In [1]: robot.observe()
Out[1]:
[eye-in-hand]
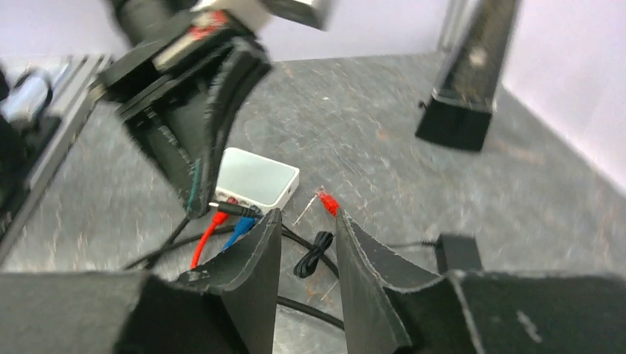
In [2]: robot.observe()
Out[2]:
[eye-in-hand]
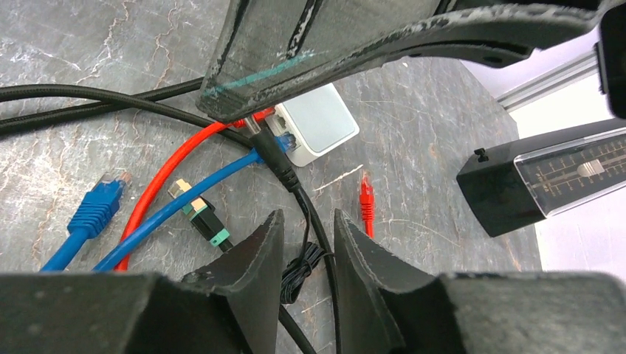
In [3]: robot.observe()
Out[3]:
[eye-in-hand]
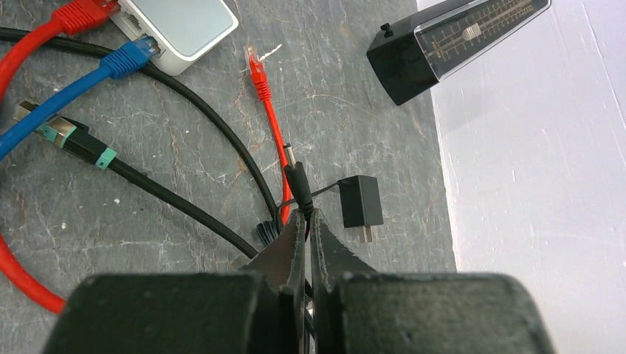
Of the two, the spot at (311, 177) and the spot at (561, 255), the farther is the spot at (561, 255).
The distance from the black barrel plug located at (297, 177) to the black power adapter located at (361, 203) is 178 mm.
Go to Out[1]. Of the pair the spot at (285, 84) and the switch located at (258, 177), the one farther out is the spot at (285, 84).
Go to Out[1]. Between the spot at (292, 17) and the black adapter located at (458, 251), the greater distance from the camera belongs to the black adapter located at (458, 251).
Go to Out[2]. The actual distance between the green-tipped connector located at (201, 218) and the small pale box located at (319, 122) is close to 117 mm.
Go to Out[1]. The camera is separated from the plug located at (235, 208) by 333 mm.
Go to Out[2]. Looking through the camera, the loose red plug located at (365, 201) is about 262 mm away.
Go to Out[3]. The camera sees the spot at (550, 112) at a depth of 469 mm.
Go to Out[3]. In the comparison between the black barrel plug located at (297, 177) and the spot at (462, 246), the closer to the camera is the black barrel plug located at (297, 177).
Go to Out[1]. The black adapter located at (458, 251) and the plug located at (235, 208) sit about 226 mm from each other.
